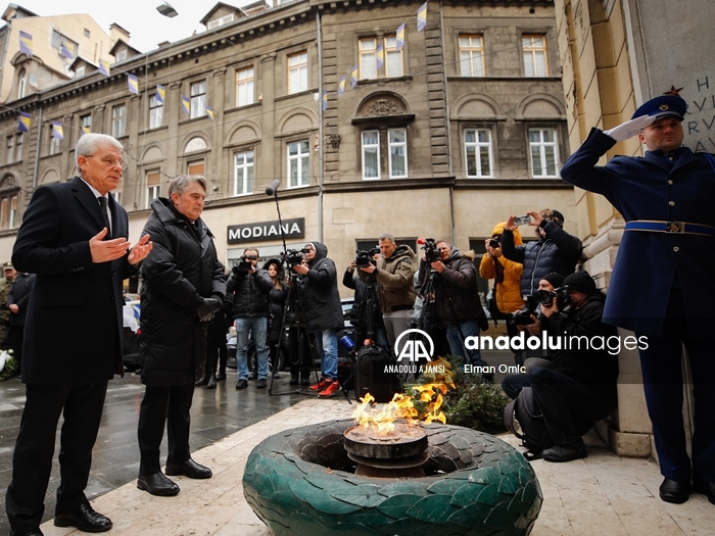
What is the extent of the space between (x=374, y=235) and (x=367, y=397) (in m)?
13.9

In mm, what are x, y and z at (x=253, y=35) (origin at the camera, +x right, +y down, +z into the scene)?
(-4139, -9268, 18511)

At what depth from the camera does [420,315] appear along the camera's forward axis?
6.39m

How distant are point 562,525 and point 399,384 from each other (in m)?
2.92

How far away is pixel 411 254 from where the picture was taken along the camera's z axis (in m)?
6.51

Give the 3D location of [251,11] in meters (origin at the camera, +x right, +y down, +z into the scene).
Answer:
(-4.63, -11.19, 20.24)

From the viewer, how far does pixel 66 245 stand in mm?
2276

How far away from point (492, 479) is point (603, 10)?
4.34m

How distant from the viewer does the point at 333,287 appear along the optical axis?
657cm

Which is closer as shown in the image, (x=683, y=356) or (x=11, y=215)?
(x=683, y=356)

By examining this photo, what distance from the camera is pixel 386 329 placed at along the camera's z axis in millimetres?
6632

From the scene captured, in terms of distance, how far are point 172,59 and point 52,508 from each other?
21163 millimetres

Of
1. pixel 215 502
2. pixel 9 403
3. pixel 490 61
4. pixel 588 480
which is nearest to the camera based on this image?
pixel 215 502

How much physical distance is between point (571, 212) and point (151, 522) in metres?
16.9

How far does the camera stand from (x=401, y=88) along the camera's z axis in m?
17.1

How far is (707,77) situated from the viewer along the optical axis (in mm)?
3304

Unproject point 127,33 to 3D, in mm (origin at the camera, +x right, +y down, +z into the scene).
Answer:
(-13596, -13890, 26560)

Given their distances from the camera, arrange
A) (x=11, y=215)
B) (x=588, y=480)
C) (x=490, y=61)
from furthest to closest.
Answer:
(x=11, y=215), (x=490, y=61), (x=588, y=480)

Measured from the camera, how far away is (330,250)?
641 inches

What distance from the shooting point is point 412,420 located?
8.32 feet

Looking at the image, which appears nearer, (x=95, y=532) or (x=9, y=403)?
(x=95, y=532)

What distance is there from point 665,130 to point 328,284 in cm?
415
